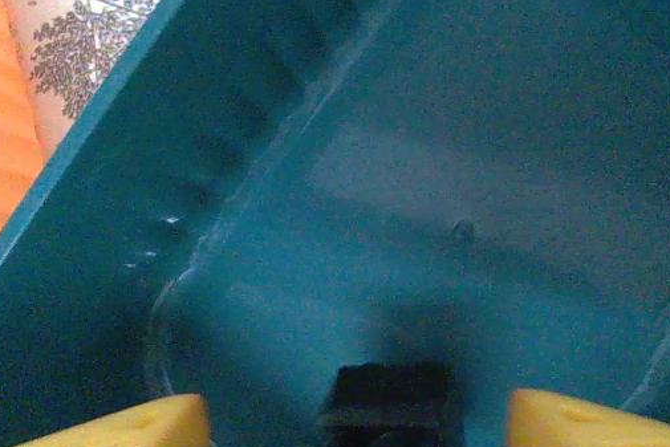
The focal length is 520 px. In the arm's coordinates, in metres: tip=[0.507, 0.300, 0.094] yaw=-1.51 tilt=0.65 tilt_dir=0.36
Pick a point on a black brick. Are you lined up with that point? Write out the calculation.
Black brick: pixel (389, 446)
Where the gripper would land, going straight down: (387, 390)
Offset right in the image ≈ 0.000 m
Offset up in the image ≈ -0.012 m
Image right, in the arm's axes = (cos(yaw), sin(yaw)) = (cos(-1.51), sin(-1.51)) = (0.061, -0.998)
Image up, in the arm's axes = (-sin(yaw), cos(yaw)) = (0.998, 0.061)
Move = offset right · image right + offset up · image up = 0.000 · (0.061, -0.998) + (-0.012) · (0.998, 0.061) = (-0.012, -0.001) m
Target = tip + move = (0.507, 0.300) + (-0.012, -0.001) = (0.495, 0.299) m
Length of the move = √((-0.012)² + (-0.001)²) = 0.012 m
Lined up (within 0.02 m)? 0.012 < 0.02, so yes
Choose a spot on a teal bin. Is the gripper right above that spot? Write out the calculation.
Teal bin: pixel (320, 102)
Where the gripper would land, going straight down: (387, 390)
Offset right in the image ≈ -0.025 m
Offset up in the image ≈ 0.089 m
Image right, in the arm's axes = (cos(yaw), sin(yaw)) = (cos(-1.51), sin(-1.51)) = (0.061, -0.998)
Image up, in the arm's axes = (-sin(yaw), cos(yaw)) = (0.998, 0.061)
Move = offset right · image right + offset up · image up = -0.025 · (0.061, -0.998) + 0.089 · (0.998, 0.061) = (0.087, 0.030) m
Target = tip + move = (0.507, 0.300) + (0.087, 0.030) = (0.594, 0.330) m
Length of the move = √(0.087² + 0.030²) = 0.092 m
Lined up (within 0.02 m)? 0.092 ≥ 0.02, so no
